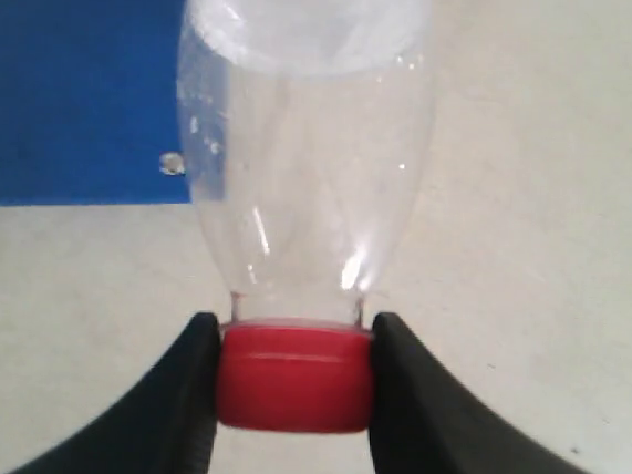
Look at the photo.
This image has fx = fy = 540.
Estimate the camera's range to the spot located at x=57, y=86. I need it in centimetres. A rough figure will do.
18 cm
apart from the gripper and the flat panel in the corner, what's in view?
clear bottle-like object with a red end, small shiny round fastener, pale surface
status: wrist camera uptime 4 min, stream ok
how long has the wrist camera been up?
the wrist camera has been up for 4 min.
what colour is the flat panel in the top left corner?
the panel is blue.
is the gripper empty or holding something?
holding something
